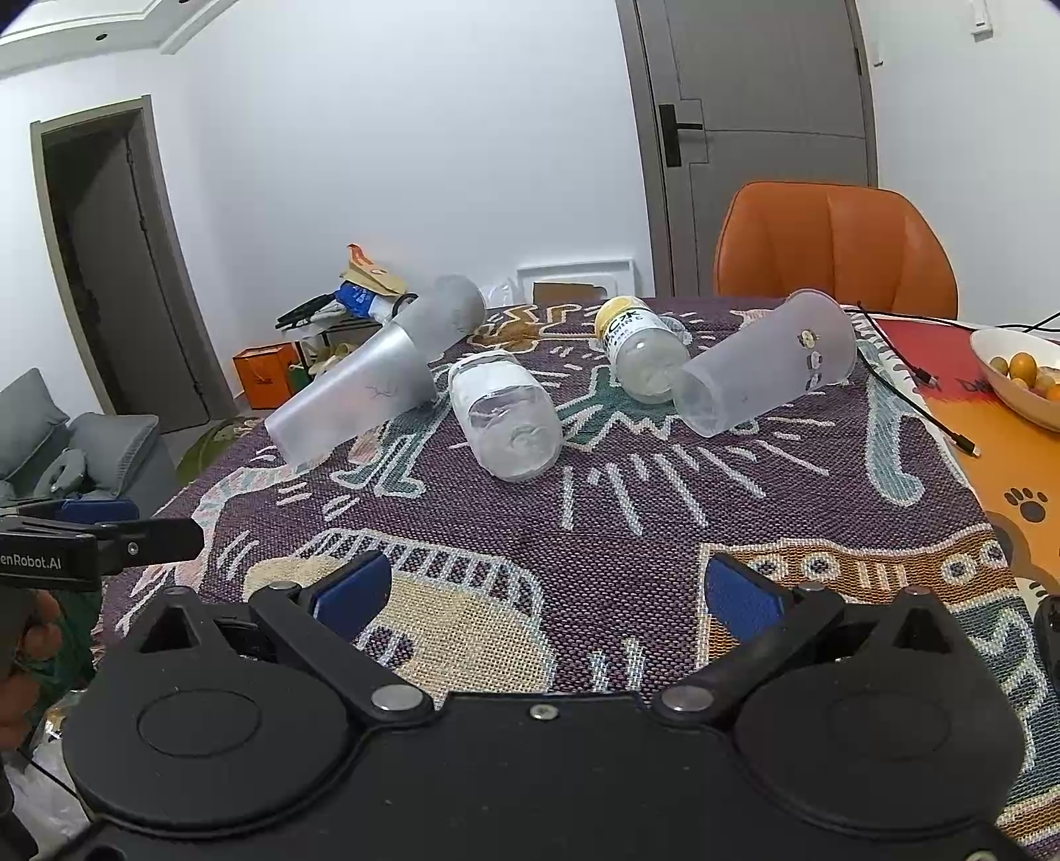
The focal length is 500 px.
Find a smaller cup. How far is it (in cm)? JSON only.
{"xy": [762, 364], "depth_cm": 32.9}
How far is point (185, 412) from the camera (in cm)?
251.7
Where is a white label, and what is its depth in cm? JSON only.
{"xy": [491, 381], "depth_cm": 34.1}
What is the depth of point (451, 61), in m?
1.472
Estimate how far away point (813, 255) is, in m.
0.753
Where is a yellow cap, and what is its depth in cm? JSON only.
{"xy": [617, 310], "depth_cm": 44.4}
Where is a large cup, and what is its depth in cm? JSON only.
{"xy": [358, 397], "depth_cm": 40.5}
